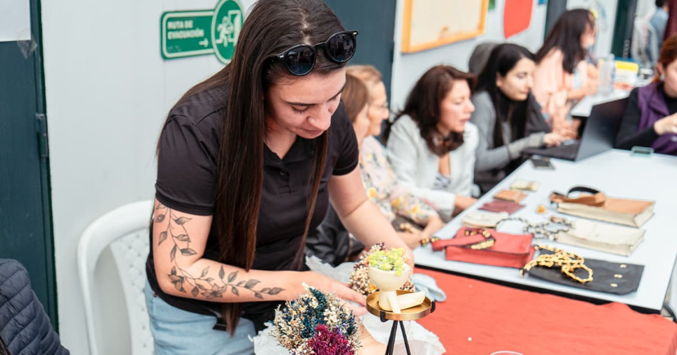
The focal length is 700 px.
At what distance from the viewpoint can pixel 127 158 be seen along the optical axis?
2.52m

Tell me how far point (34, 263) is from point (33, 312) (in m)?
0.72

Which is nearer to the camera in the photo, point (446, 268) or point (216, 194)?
point (216, 194)

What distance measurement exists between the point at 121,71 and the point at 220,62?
54 centimetres

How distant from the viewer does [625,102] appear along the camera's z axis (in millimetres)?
4055

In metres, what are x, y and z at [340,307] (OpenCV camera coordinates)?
(0.00, 0.25, 1.33)

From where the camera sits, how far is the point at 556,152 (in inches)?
152

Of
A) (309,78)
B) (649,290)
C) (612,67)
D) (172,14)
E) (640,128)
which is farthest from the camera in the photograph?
(612,67)

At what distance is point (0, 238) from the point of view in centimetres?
209

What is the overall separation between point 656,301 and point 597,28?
21.2 ft

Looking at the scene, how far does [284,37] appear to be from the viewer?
1384 millimetres

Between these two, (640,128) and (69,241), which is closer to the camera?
(69,241)

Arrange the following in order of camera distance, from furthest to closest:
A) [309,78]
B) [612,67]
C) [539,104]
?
[612,67] → [539,104] → [309,78]

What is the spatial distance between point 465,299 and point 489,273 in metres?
0.24

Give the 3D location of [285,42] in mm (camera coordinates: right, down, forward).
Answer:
(-105, -268, 1382)

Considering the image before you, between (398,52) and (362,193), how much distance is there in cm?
280

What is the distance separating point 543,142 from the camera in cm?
413

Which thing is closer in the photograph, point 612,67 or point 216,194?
point 216,194

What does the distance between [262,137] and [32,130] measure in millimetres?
1009

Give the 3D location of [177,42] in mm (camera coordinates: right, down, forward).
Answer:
(-611, -514, 2652)

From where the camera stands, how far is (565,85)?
18.3 feet

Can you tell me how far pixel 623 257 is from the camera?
7.86ft

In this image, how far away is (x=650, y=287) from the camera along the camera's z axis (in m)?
2.16
